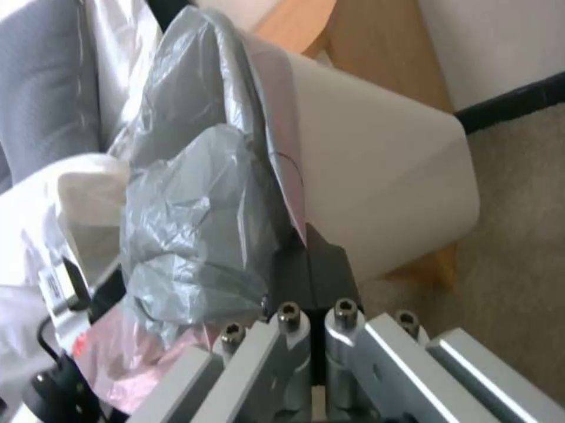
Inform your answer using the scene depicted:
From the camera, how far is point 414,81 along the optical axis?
1.675 ft

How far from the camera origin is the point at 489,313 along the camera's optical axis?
487mm

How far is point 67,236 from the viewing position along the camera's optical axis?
0.39 m

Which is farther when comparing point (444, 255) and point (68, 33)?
point (68, 33)

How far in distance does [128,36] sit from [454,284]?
827 mm

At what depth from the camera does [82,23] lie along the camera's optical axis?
2.126ft

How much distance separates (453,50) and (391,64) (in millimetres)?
258

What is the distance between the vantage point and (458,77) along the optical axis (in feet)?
2.08

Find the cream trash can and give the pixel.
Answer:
[382,177]

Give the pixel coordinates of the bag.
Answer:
[194,194]

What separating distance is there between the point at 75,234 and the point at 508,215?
29.07 inches

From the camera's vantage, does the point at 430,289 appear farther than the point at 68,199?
Yes

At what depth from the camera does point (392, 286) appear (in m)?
0.63

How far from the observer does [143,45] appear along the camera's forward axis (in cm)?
69.0

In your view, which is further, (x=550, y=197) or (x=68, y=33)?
(x=68, y=33)

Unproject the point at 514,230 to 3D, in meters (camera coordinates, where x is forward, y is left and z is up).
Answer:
(0.523, -0.425, -0.030)

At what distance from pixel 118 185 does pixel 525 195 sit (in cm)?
73.8

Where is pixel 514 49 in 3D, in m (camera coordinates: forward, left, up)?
(0.560, -0.454, 0.237)

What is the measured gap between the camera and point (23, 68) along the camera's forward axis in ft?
1.99
